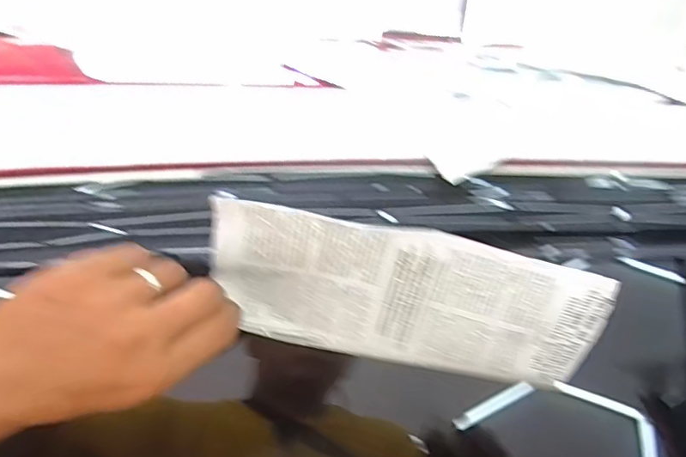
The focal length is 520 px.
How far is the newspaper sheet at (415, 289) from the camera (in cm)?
36.7
